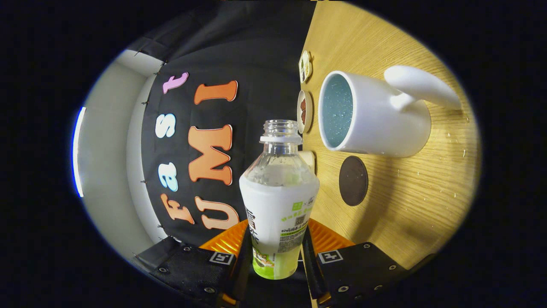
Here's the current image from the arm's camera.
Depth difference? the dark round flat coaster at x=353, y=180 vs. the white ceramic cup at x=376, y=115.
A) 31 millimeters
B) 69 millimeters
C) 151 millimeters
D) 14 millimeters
C
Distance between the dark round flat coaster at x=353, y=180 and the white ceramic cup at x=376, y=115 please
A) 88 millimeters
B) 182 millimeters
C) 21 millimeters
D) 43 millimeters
B
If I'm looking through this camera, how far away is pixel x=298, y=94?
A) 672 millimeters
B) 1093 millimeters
A
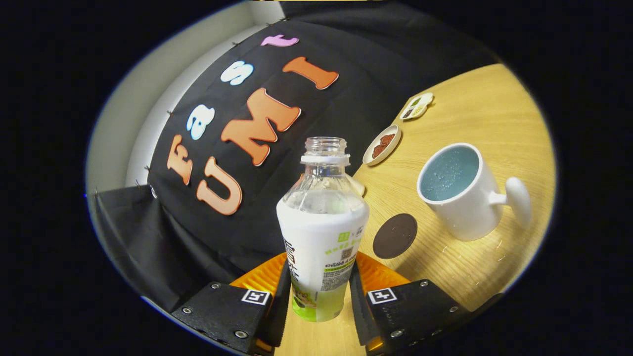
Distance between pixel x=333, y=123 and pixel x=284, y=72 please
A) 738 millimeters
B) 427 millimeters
B
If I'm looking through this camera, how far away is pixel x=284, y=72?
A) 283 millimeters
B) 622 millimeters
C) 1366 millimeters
B
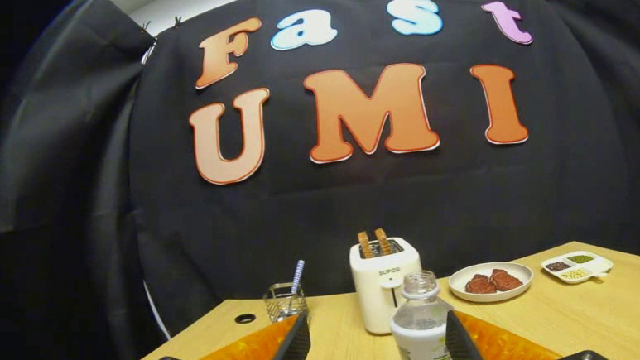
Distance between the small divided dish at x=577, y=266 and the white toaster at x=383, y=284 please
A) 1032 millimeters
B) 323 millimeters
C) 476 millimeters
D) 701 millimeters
C
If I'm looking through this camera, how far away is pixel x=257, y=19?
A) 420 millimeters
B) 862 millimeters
B
